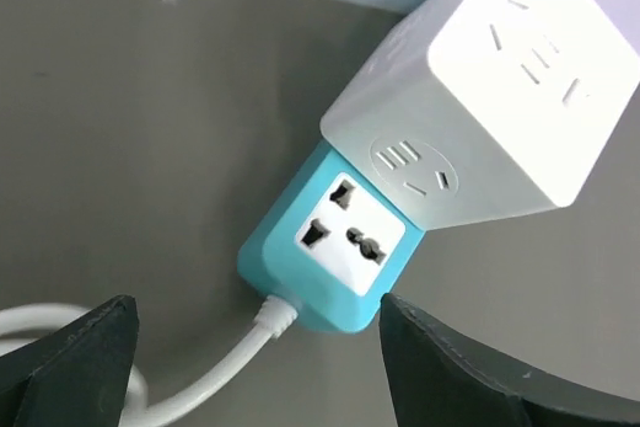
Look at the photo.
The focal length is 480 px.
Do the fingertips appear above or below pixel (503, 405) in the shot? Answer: Above.
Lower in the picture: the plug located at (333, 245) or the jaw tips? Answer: The jaw tips.
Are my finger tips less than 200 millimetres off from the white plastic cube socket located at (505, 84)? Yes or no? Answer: Yes.
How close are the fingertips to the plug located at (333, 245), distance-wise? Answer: 43 millimetres.
